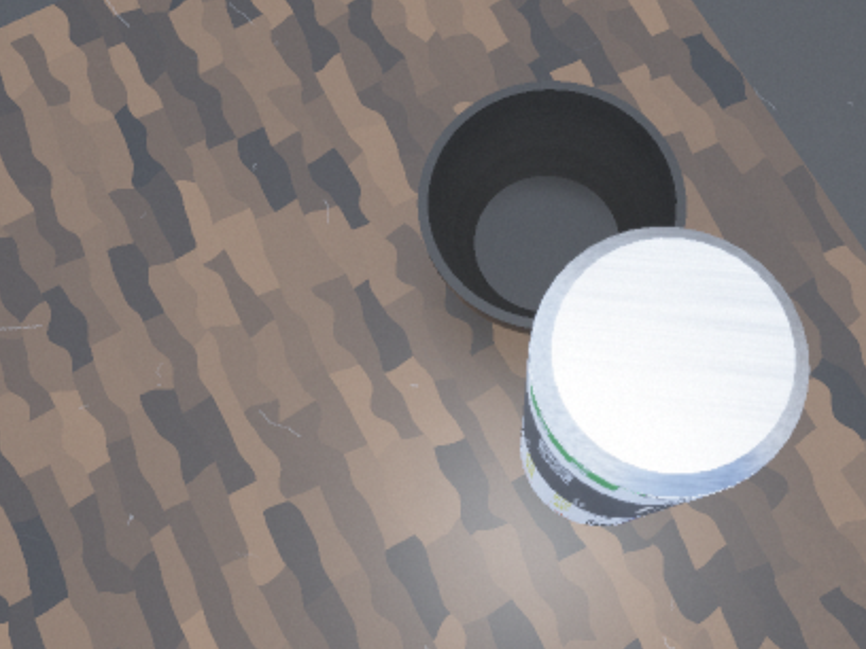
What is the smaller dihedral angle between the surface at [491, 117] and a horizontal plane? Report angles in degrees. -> ~81°
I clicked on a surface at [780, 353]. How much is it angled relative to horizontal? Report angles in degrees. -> ~0°
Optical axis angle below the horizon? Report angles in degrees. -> ~73°
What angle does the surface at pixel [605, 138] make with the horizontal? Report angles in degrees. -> ~71°
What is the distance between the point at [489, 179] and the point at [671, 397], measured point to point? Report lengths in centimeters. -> ~16.3 cm
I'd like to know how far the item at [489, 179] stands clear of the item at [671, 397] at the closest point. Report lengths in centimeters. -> ~0.6 cm
